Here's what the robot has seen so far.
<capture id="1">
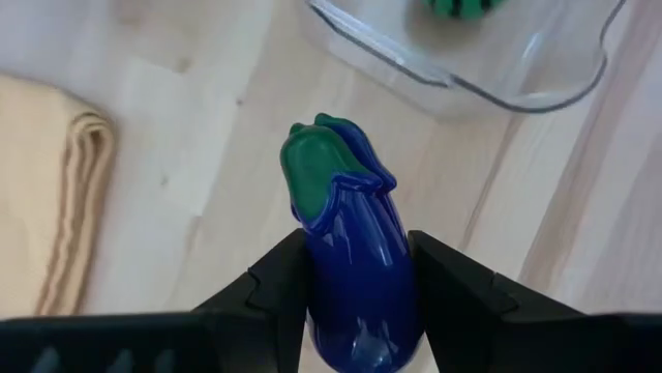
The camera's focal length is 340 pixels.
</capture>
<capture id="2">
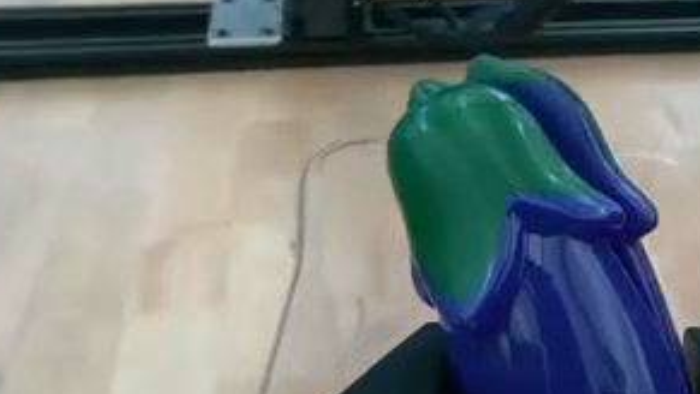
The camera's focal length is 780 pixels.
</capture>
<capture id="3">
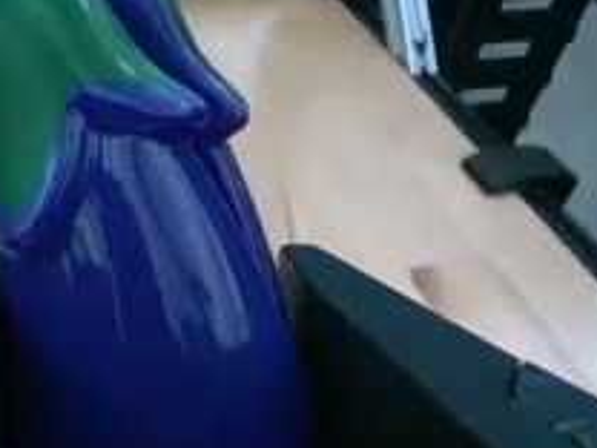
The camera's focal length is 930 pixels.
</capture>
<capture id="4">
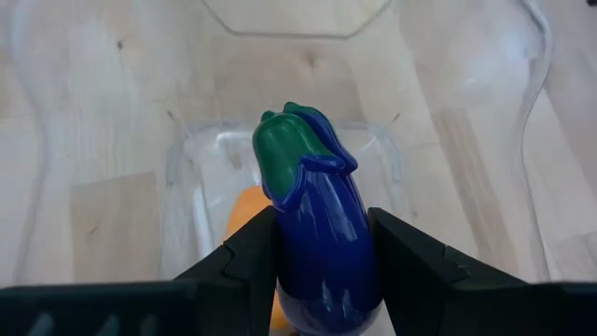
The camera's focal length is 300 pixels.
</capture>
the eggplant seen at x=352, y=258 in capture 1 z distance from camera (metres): 0.086
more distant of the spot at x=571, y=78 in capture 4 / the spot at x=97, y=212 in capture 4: spot at x=571, y=78 in capture 4
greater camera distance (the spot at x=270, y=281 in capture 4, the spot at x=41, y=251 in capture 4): spot at x=41, y=251 in capture 4
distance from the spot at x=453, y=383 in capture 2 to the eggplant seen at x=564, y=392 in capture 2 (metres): 0.013
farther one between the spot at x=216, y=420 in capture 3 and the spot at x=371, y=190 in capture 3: spot at x=371, y=190 in capture 3
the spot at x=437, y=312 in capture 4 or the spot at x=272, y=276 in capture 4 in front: spot at x=437, y=312 in capture 4
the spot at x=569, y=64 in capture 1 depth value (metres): 0.228
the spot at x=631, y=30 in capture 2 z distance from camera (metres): 0.592
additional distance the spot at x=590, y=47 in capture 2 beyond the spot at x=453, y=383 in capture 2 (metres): 0.503
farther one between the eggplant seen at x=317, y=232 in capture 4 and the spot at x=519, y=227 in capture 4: spot at x=519, y=227 in capture 4
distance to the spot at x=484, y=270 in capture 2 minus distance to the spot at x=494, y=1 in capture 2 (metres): -0.544
